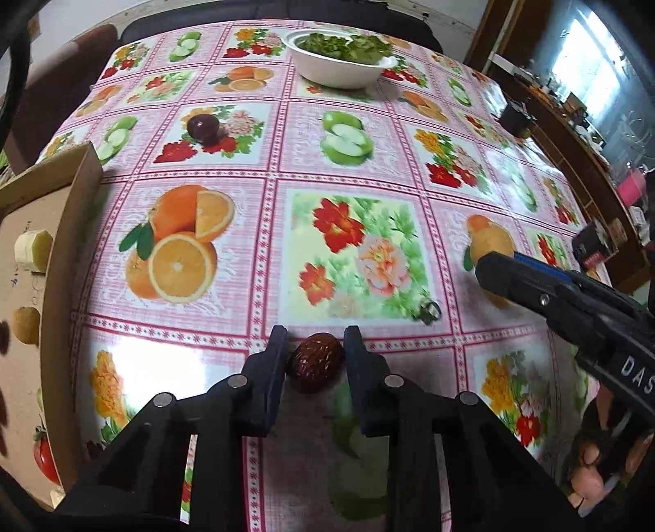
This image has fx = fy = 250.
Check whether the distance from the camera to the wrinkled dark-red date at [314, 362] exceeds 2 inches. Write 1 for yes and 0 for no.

1

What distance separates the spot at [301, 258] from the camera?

5.9 inches

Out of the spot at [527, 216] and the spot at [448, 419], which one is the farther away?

the spot at [527, 216]

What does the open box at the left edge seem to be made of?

Brown cardboard

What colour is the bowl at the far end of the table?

The bowl is white.

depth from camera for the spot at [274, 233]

6.1 inches

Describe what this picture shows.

A black gripper is around a wrinkled dark-red date on a table covered with a fruit-and-flower patterned cloth, with a bowl of leafy greens at the far end and a cardboard box on the left.

